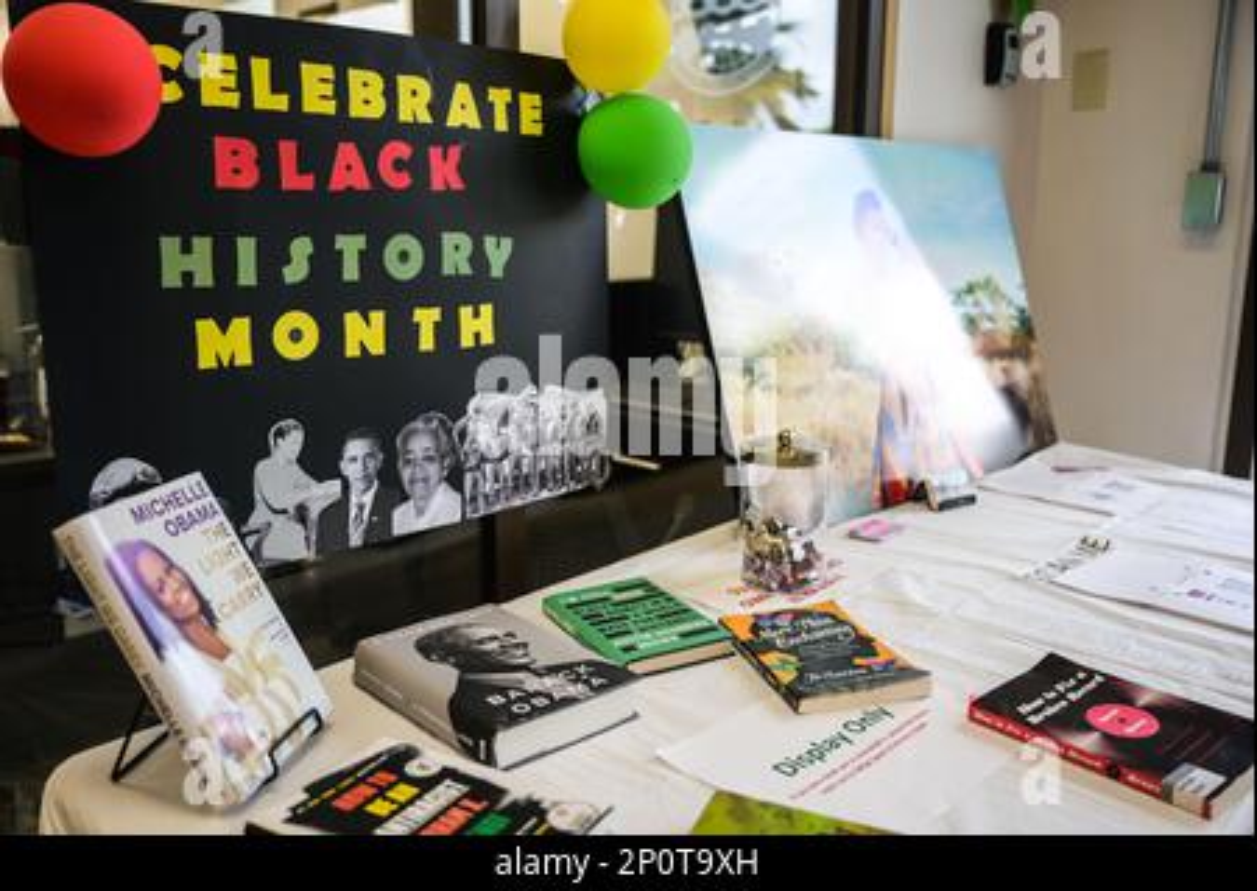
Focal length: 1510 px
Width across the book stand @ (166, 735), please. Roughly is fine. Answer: 0.14 metres.
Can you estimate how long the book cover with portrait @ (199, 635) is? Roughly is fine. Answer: 0.22 metres.
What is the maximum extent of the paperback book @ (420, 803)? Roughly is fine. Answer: 0.24 metres.
